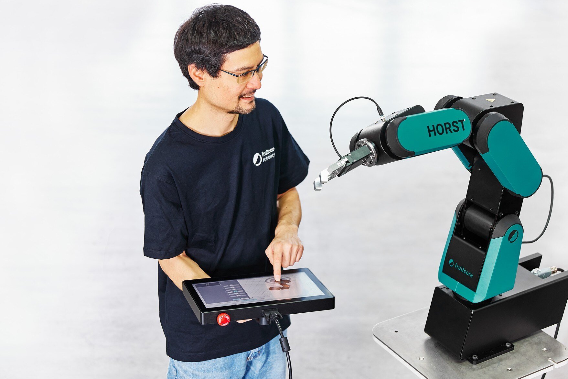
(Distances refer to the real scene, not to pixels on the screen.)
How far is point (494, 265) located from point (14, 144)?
191 cm

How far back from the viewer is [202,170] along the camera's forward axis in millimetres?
1533

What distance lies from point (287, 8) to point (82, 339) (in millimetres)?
1635

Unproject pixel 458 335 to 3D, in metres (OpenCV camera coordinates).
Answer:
(0.40, 0.33, 1.41)

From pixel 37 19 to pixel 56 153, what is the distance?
522mm

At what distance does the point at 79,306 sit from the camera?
102 inches

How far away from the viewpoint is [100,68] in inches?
98.6

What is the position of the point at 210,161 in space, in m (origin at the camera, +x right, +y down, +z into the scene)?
(-0.18, -0.07, 1.54)

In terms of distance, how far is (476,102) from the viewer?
1.30 metres

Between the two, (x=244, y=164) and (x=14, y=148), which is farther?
(x=14, y=148)

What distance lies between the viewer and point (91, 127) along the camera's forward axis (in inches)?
98.9

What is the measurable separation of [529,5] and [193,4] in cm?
148

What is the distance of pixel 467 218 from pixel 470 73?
5.05ft

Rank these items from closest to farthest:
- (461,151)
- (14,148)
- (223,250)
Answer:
(461,151), (223,250), (14,148)

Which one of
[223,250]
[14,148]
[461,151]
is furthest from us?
[14,148]

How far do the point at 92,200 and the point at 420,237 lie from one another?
1.42m

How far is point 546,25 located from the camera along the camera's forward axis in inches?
108

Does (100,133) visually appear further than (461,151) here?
Yes

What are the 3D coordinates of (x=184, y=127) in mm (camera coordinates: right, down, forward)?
(-243, -151, 1516)

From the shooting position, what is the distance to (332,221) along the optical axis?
272 centimetres

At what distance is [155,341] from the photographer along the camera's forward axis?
262 centimetres

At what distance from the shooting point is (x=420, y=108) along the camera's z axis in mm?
1257

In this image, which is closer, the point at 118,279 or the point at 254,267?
the point at 254,267
